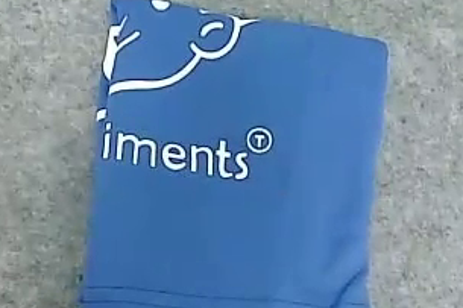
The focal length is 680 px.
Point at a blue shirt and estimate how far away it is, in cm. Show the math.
Position in the image: (240, 125)
Edges: (95, 167), (373, 192)
Size in pixels = sqrt((373 - 95)^2 + (192 - 167)^2) = 279 px
True size: about 13.8 cm
Distance from the camera = focal length * true size / size in pixels = 680 * 13.8 / 279 = 33.6 cm
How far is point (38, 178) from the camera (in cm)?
33.0
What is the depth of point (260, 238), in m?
0.324
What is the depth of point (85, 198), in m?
0.333
